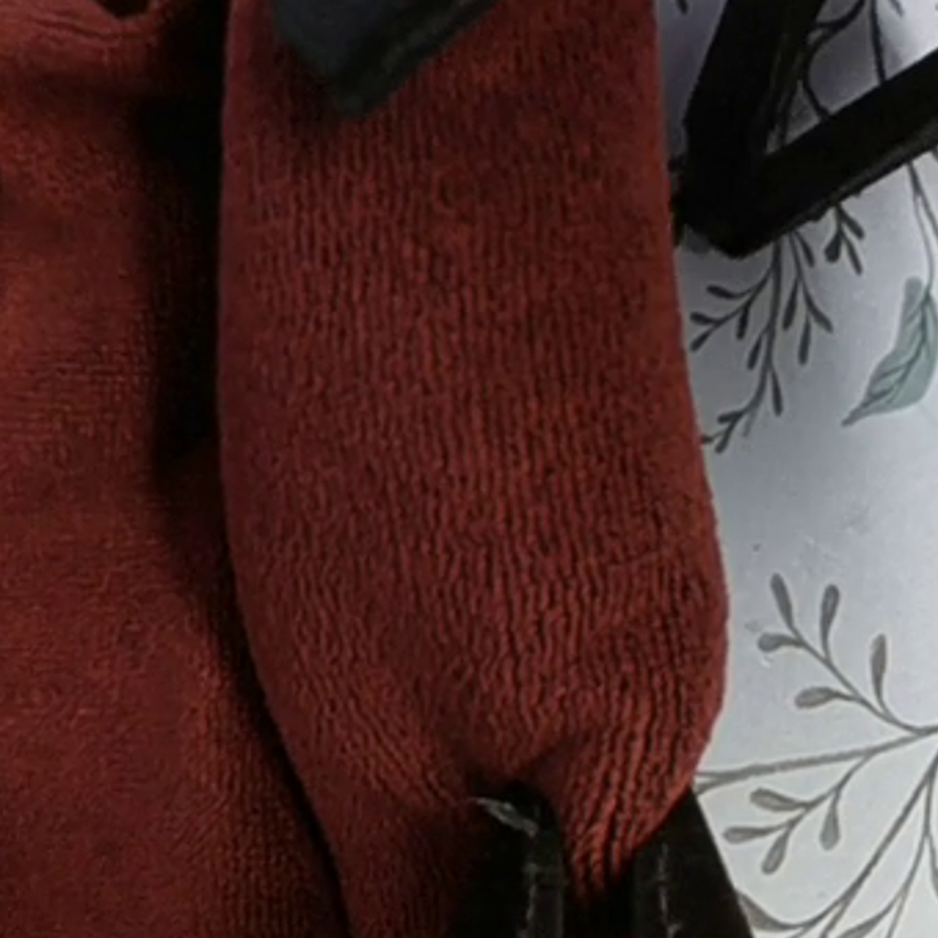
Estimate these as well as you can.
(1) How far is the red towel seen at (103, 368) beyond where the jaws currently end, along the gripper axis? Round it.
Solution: Approximately 3 cm.
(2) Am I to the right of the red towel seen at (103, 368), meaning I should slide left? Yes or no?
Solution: Yes.
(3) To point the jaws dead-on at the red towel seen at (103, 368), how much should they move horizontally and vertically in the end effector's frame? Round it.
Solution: 6 cm left / 4 cm up.
